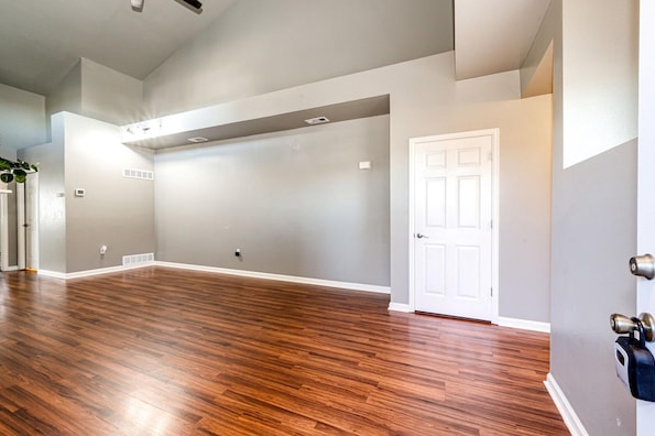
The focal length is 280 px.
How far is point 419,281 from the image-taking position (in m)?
3.31

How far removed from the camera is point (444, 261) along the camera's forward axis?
3.19 meters

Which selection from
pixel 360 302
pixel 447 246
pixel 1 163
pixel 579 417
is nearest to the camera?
pixel 579 417

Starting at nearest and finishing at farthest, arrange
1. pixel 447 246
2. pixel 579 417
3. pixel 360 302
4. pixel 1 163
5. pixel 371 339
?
pixel 579 417 < pixel 371 339 < pixel 447 246 < pixel 360 302 < pixel 1 163

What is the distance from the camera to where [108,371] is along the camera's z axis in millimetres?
2163

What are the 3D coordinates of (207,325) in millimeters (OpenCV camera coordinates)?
(-1310, 1182, 3046)

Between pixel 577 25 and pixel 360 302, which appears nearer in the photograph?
pixel 577 25

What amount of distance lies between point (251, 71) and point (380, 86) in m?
2.69

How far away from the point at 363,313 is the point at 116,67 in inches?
287

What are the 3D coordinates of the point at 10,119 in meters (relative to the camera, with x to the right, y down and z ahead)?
(-6.76, -2.10, 6.09)

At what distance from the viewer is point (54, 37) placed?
533cm

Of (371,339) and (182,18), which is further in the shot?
(182,18)

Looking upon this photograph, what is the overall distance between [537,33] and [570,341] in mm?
2424

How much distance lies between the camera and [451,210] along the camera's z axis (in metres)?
3.15

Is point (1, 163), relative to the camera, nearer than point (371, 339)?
No

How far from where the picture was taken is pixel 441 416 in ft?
5.29

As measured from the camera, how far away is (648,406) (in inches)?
25.7

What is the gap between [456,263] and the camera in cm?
313

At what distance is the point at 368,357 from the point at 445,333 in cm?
97

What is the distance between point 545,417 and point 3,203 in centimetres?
934

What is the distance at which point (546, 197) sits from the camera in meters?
2.75

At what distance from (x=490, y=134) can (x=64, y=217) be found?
23.3ft

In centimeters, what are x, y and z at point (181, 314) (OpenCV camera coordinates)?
(-178, 118, 340)
